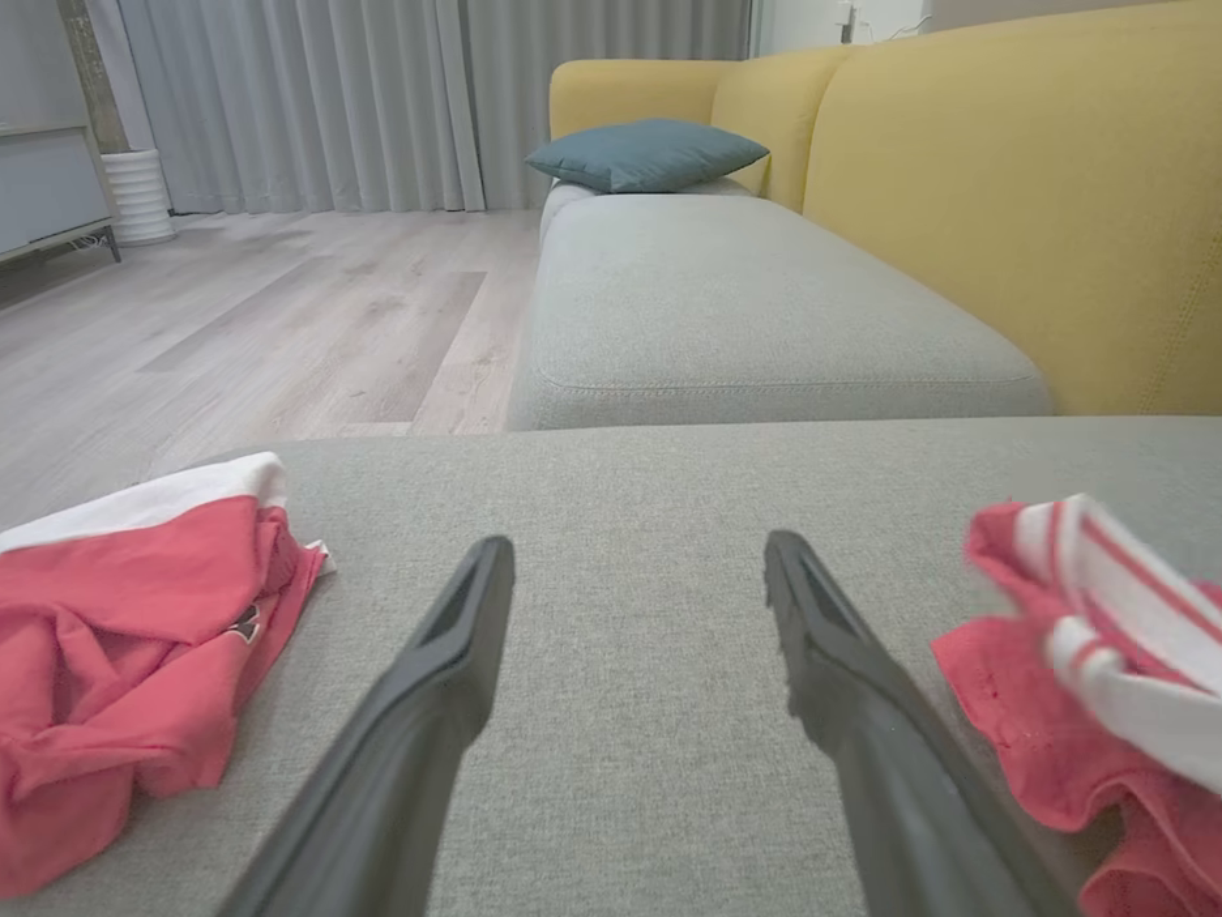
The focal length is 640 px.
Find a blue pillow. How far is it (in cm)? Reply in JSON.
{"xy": [656, 154], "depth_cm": 156.1}
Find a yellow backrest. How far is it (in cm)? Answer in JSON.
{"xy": [1161, 178], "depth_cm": 56.3}
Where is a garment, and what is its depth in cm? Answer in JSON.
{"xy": [41, 690], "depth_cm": 19.3}
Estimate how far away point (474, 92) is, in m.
3.221
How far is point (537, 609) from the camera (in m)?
0.278
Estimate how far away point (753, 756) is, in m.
0.217
